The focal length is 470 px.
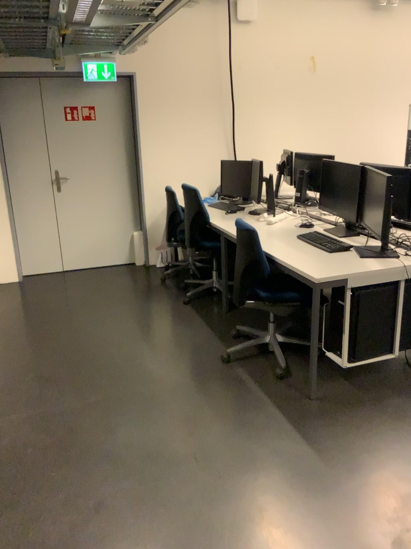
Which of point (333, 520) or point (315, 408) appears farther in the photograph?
point (315, 408)

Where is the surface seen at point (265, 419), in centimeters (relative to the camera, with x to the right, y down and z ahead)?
(32, 77, 250)

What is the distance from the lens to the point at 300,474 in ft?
6.90

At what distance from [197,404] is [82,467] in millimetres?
731

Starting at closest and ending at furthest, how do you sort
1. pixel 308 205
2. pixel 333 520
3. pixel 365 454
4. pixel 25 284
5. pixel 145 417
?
pixel 333 520
pixel 365 454
pixel 145 417
pixel 308 205
pixel 25 284

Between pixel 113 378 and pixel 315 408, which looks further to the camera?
pixel 113 378

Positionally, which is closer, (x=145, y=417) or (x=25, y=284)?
(x=145, y=417)

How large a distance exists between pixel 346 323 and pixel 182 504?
128 cm

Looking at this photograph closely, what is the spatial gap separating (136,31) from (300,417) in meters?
2.80

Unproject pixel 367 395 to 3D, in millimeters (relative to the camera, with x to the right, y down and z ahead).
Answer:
(927, 690, 2675)

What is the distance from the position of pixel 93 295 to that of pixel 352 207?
2501 millimetres

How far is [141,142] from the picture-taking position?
4.85m

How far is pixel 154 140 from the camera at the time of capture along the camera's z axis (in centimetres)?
490

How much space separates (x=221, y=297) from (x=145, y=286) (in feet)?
2.91

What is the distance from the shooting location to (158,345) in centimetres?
338

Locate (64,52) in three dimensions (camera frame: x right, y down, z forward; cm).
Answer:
(-115, -181, 378)

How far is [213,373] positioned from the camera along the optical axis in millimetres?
2975

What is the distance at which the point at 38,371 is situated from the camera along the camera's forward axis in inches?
120

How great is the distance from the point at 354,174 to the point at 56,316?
2587 millimetres

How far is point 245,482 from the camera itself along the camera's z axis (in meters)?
2.06

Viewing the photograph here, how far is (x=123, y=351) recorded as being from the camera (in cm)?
328

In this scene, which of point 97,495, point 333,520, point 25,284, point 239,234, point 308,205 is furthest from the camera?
point 25,284

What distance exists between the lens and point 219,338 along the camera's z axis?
11.4 ft
